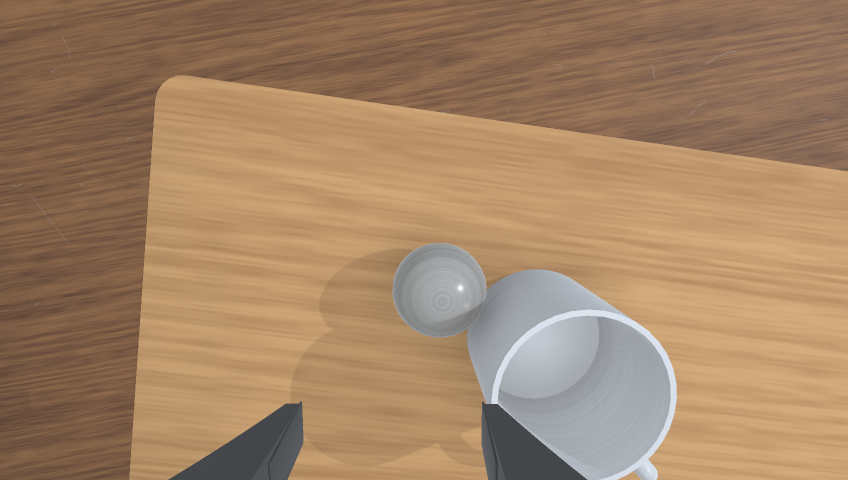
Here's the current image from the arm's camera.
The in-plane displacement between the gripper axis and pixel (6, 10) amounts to 10 inches to the left and 6 inches up.
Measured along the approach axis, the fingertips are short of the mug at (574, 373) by 8 inches.
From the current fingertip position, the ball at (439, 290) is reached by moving 1 inch to the right, 0 inches up and 6 inches forward.
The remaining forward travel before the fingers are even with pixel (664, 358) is 4 inches.
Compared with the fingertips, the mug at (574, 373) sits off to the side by 4 inches to the right.
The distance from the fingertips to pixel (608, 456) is 7 inches.
